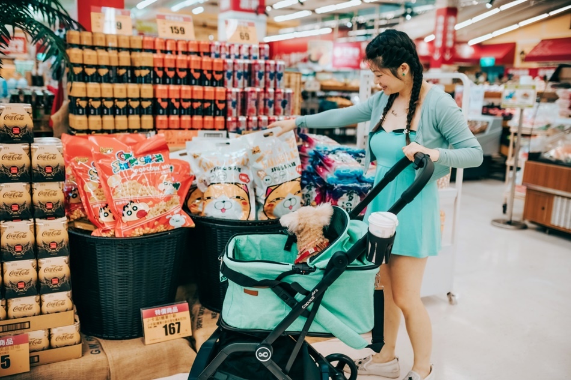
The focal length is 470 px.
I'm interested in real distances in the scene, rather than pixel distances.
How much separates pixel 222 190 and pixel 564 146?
177 inches

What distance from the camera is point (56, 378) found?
2.03 metres

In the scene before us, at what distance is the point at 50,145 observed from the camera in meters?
2.01

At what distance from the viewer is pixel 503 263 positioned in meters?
4.25

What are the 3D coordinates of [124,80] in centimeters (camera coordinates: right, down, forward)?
(-118, -80, 346)

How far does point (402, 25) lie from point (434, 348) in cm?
2038

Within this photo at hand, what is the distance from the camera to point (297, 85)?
17.6ft

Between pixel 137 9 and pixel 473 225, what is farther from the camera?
pixel 137 9

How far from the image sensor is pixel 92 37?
3.32 m

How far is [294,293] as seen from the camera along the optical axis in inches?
60.4

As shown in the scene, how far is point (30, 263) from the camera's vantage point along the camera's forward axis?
2002 mm

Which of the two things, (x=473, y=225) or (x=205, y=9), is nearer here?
(x=473, y=225)

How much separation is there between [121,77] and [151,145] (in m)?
1.36

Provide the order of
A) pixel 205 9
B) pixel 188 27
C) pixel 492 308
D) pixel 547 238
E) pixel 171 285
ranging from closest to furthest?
pixel 171 285, pixel 492 308, pixel 188 27, pixel 547 238, pixel 205 9

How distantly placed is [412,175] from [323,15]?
20.7m

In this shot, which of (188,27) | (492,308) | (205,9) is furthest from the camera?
(205,9)

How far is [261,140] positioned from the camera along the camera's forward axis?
2.53 m

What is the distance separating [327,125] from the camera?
8.05 ft

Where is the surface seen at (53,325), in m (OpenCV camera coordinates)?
(-1.01, 0.59, 2.07)

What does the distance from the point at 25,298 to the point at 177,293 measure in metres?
0.94

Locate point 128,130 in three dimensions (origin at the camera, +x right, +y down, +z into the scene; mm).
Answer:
(-1174, -446, 3551)

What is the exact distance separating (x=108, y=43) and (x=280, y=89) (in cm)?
147

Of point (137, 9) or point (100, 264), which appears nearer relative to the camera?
point (100, 264)
